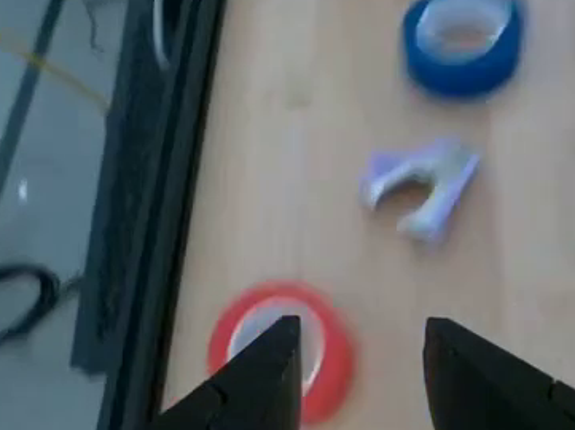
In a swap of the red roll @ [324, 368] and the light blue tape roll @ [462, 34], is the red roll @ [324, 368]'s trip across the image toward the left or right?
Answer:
right
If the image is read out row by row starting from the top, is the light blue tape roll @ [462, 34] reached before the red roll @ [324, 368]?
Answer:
yes
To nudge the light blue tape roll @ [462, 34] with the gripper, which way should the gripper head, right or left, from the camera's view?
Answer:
right
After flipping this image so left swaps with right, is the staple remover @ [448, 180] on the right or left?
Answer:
left
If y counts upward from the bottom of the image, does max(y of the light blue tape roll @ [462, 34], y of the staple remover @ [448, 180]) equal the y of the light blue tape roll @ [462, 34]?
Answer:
yes
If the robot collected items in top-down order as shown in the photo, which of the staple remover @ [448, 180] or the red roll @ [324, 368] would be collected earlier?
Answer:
the staple remover
